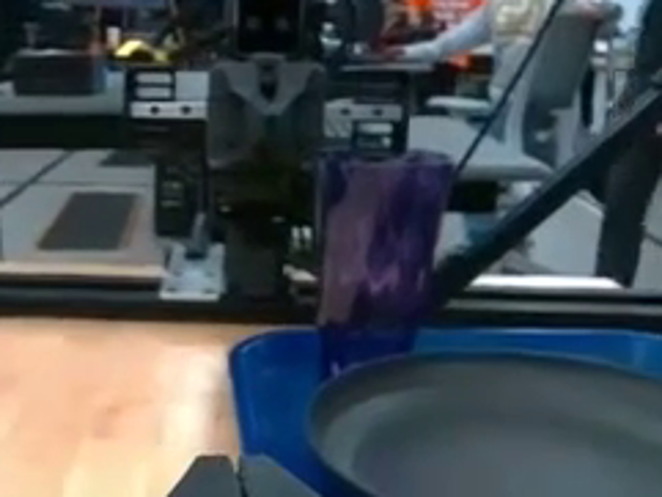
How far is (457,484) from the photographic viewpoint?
48.6 cm

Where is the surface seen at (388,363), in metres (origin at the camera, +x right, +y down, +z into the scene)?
(0.034, 0.073, 0.574)

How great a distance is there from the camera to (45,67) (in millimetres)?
1155

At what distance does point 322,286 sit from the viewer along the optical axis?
23.72 inches

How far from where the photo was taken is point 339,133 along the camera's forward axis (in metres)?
0.602

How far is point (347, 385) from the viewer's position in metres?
0.544

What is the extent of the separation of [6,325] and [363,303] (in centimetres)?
31.0

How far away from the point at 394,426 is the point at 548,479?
89mm

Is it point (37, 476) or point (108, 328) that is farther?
point (108, 328)

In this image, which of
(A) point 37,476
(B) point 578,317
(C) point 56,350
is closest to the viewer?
(A) point 37,476

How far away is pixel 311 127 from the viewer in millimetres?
566

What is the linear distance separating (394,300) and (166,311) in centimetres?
23.2

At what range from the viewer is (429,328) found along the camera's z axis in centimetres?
74.9

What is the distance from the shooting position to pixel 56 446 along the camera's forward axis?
0.504 meters

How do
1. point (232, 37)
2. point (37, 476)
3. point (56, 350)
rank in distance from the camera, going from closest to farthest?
point (37, 476)
point (232, 37)
point (56, 350)

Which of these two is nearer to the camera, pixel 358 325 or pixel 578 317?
pixel 358 325

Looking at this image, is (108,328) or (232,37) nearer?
(232,37)

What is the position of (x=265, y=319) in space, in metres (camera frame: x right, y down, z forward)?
(-0.056, 0.060, 0.743)

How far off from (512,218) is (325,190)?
0.228 metres

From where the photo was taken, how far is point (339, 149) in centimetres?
60.2

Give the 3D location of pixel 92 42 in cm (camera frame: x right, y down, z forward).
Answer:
(-32.5, -28.0, 120.7)

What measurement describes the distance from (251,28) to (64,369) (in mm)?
267

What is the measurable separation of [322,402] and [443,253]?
0.284 m
